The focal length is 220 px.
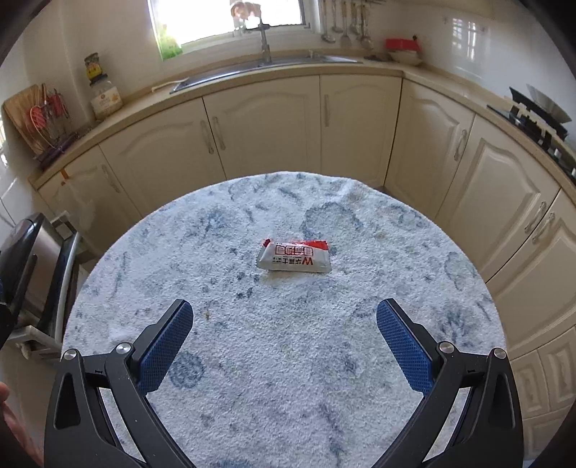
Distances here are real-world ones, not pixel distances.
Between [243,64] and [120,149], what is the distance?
2.367ft

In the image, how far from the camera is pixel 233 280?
21.7 cm

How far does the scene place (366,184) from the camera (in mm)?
1121

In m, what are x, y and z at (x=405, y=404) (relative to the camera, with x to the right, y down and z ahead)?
(0.101, 0.138, 0.122)

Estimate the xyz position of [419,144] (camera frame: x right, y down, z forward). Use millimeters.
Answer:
(610, -409, 795)

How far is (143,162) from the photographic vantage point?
65.9 centimetres

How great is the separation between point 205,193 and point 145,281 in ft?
0.507

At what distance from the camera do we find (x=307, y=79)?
63.2cm

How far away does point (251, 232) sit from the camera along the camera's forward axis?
255 mm

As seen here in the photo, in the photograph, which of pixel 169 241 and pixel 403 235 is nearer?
pixel 403 235

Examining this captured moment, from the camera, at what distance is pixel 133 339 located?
0.585 ft

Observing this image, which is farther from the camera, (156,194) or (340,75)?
(156,194)

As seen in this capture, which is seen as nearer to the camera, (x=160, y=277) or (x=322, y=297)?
(x=322, y=297)

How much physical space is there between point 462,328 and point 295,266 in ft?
0.612

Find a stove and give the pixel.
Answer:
[536, 119]

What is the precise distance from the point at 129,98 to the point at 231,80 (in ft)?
2.487

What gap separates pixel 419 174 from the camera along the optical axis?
872 mm

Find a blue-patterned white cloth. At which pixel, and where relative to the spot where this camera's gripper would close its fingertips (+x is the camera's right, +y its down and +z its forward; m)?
(252, 360), offset (-0.027, 0.068, 0.037)

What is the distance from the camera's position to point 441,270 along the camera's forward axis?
19.5cm
